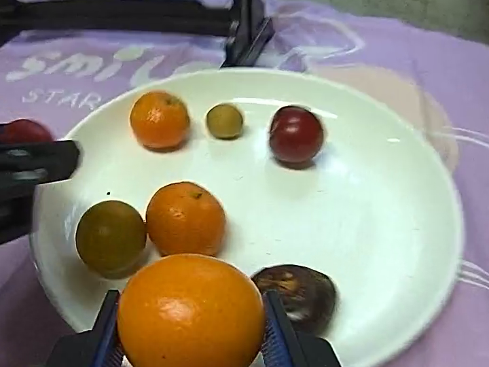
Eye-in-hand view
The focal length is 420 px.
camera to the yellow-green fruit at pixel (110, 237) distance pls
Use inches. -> Approx. 8.2 inches.
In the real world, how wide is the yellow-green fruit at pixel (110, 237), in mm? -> Approx. 36 millimetres.
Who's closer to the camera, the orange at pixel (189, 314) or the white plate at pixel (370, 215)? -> The orange.
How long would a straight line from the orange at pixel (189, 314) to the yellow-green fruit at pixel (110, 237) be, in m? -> Approx. 0.120 metres.
